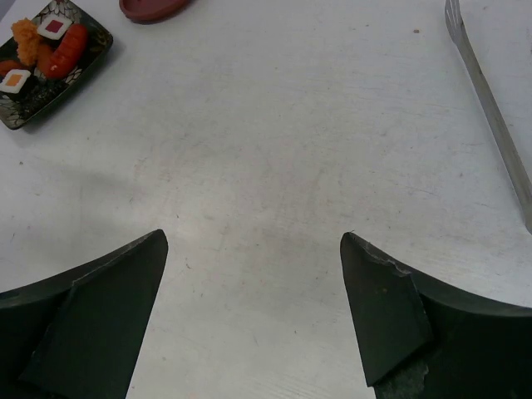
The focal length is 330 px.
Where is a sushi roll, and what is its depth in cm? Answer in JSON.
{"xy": [54, 25], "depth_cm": 47.4}
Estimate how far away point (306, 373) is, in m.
0.268
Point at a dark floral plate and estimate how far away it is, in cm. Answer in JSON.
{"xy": [15, 112], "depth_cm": 45.5}
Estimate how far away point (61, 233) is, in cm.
38.3
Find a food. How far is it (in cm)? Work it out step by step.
Position in the image: (27, 36)
Edges: (22, 20), (33, 64)
Size in the image = √((33 - 22)² + (64 - 20)²) = 45 px
Real size ≈ 6.8 cm
Distance from the camera = focal length · real size / size in the image = 330 · 6.8 / 45 = 49.9 cm
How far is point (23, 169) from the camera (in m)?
0.438
